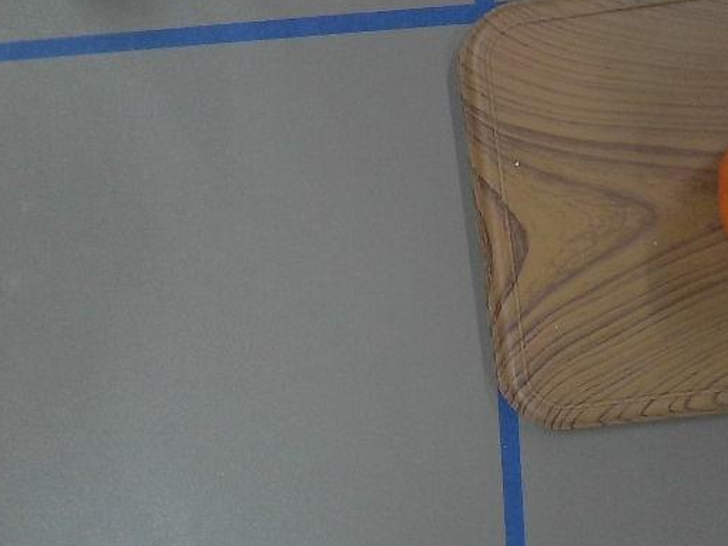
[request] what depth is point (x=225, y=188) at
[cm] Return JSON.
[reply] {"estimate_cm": 36}
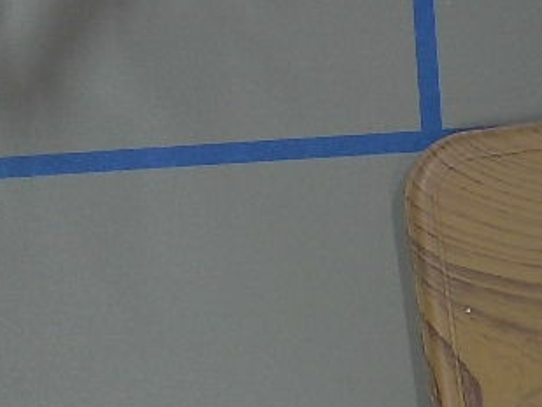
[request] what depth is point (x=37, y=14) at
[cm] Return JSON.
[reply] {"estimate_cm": 42}
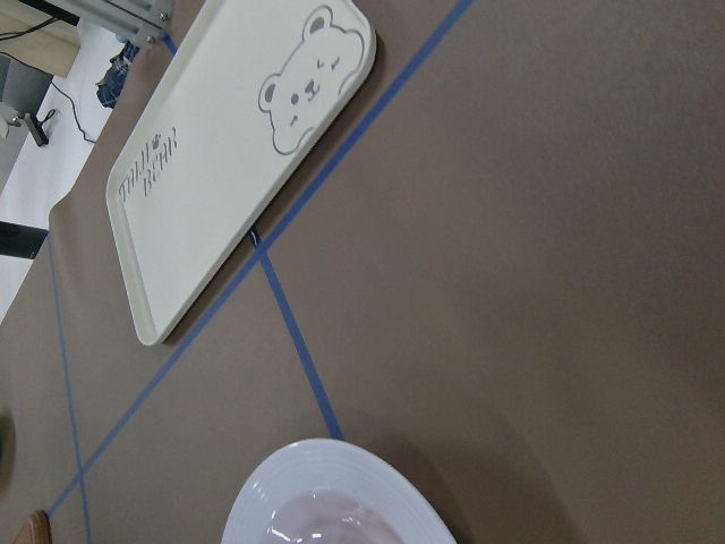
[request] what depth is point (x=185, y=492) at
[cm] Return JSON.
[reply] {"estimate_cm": 47}
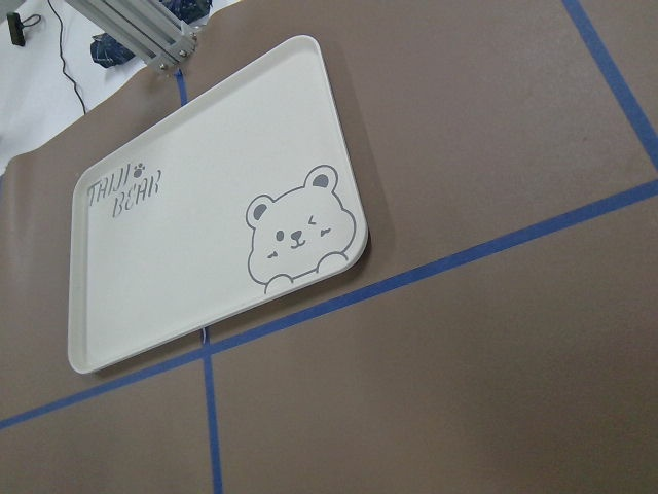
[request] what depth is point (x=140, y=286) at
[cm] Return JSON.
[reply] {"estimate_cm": 52}
